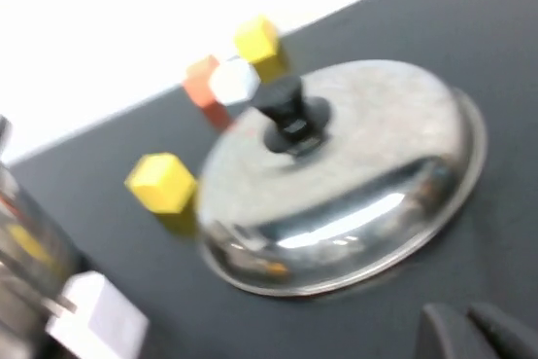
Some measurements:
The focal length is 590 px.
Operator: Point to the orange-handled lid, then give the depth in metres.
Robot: not in view
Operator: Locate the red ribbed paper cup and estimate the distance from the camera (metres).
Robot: not visible
